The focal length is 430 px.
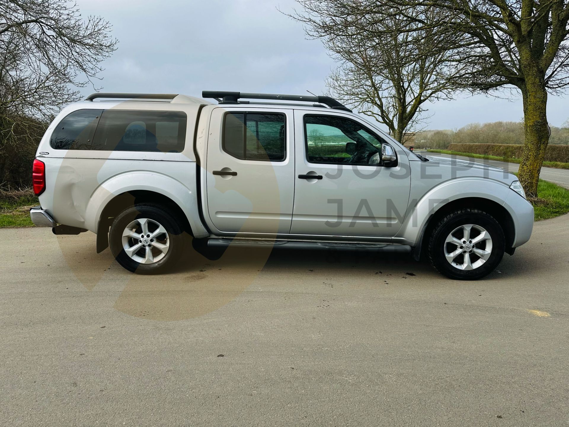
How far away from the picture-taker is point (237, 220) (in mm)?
4988

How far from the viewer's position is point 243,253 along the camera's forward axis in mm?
6070

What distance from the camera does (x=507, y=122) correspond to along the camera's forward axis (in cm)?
4834

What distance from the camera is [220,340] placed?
11.0ft

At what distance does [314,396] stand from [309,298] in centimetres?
172

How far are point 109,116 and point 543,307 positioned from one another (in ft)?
16.7

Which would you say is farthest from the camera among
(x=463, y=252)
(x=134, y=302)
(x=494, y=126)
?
(x=494, y=126)

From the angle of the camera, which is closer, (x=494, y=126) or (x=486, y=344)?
(x=486, y=344)

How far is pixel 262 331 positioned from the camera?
11.6ft

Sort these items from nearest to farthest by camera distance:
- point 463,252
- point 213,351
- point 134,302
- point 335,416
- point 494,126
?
point 335,416
point 213,351
point 134,302
point 463,252
point 494,126

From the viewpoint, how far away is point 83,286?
4637 mm

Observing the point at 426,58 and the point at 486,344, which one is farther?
the point at 426,58

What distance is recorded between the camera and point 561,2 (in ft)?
32.9

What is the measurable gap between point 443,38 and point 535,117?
124 inches

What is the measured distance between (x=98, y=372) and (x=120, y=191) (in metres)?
2.45

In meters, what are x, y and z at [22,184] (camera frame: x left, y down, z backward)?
(7.30, -0.80, -11.87)

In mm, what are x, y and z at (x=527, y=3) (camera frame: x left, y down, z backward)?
(-5798, -5006, -10164)

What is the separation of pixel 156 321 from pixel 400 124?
2021 cm

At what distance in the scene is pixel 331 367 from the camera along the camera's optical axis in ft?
9.75

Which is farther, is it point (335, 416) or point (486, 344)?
point (486, 344)

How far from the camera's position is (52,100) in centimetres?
1182

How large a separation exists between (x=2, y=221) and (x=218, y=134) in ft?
18.8

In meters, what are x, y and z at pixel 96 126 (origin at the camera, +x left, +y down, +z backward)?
(2.20, -1.02, -4.97)
